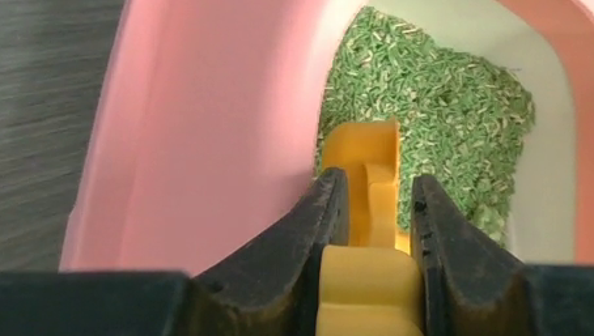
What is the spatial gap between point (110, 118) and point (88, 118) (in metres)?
0.08

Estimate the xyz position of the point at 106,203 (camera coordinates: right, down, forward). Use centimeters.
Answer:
(-5.5, 1.0, 17.7)

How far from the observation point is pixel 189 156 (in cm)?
16.3

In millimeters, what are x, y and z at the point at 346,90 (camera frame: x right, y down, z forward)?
(27, -42, 303)

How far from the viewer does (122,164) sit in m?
0.18

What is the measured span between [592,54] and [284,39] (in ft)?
0.67

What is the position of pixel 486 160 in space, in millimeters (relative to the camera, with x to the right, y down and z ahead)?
(119, -5, 346)

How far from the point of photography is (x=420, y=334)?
7.6 cm

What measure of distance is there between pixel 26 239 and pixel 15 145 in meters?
0.04

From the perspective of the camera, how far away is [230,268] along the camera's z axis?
0.287 feet

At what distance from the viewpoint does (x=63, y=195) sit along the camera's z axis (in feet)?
0.82

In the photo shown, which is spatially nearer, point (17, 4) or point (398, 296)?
point (398, 296)

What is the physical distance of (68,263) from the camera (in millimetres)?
175

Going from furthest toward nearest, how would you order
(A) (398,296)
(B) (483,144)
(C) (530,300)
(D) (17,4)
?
(B) (483,144)
(D) (17,4)
(A) (398,296)
(C) (530,300)

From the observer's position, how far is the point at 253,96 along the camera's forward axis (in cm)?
14.7

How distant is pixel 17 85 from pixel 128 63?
0.08 meters

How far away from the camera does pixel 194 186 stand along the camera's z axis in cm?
15.9

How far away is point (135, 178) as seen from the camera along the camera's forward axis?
0.18 m

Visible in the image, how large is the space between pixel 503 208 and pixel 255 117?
260 millimetres

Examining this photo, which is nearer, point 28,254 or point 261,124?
point 261,124

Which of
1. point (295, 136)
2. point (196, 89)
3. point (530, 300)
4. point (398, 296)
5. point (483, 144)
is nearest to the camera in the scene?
point (530, 300)

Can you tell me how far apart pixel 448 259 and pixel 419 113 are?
24.9 centimetres

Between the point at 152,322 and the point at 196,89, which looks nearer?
the point at 152,322
